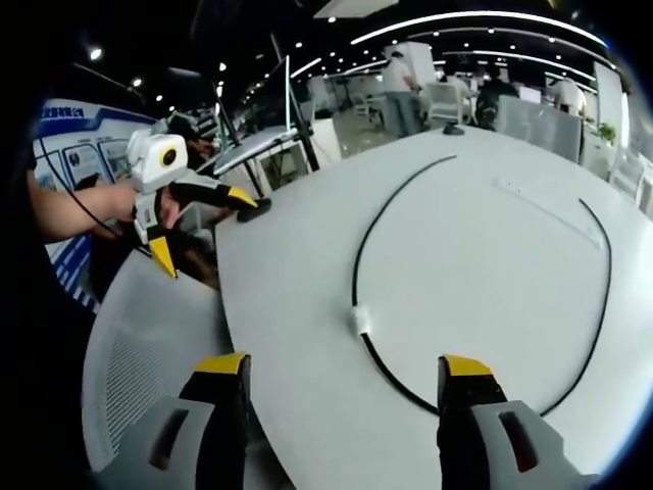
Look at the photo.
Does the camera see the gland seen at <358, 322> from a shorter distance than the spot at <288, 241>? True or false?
True
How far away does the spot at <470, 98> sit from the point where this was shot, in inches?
78.8
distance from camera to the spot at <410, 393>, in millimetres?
158
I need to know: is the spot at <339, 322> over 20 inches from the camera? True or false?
False
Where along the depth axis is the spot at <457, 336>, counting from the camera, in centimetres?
18.7
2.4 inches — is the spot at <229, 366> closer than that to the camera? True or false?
False
